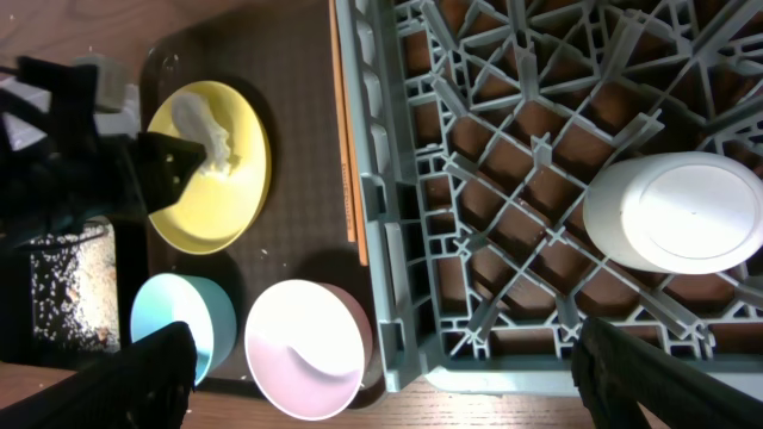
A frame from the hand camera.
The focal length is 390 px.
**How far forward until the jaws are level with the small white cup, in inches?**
3.5 inches

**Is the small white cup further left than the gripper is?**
no

